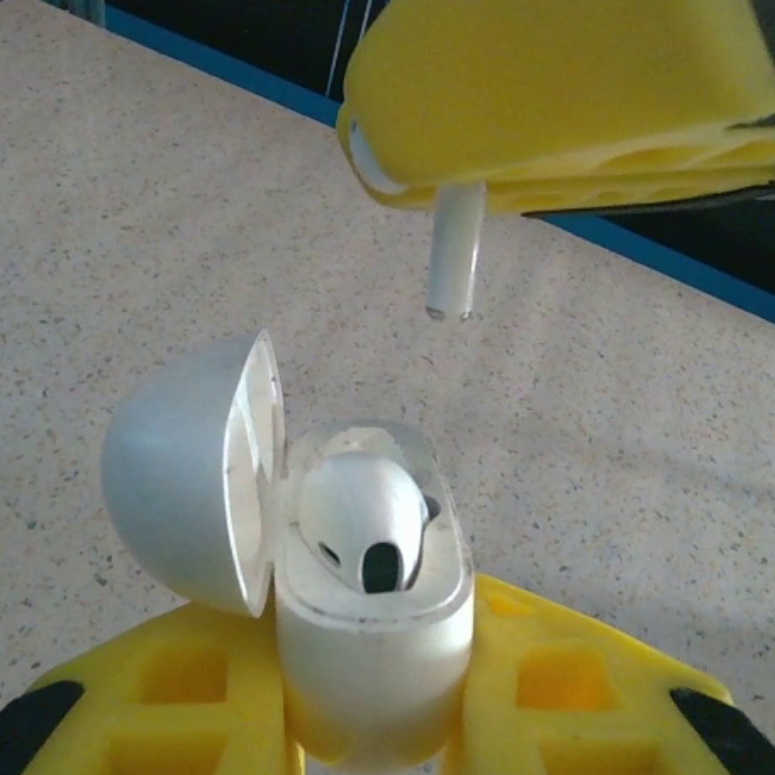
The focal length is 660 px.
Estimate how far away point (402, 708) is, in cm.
6.0
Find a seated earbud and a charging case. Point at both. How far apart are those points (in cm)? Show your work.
Seated earbud: at (362, 512), depth ≈ 6.3 cm
Charging case: at (200, 470), depth ≈ 5.7 cm
Offset in the image plane ≈ 1.5 cm
Depth offset = 6.3 - 5.7 = 0.6 cm
Straight-line distance = √(offset in the image plane² + depth offset²) = √(1.5² + 0.6²) = 1.6 cm
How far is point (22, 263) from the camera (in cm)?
34.8
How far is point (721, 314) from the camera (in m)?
0.479
